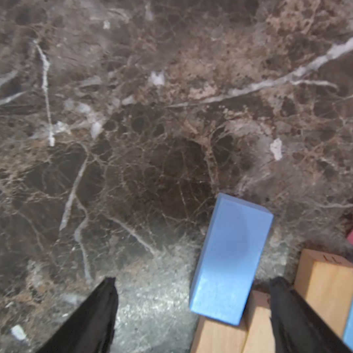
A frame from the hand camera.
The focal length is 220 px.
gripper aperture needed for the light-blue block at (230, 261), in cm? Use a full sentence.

The light-blue block at (230, 261) is roughly 3.1 cm across.

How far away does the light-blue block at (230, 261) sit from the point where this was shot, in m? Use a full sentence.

Relative to the camera, the light-blue block at (230, 261) sits at a depth of 0.118 m.

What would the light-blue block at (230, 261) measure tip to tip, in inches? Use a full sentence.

In the real world, the longest dimension of the light-blue block at (230, 261) is about 2.5 in.

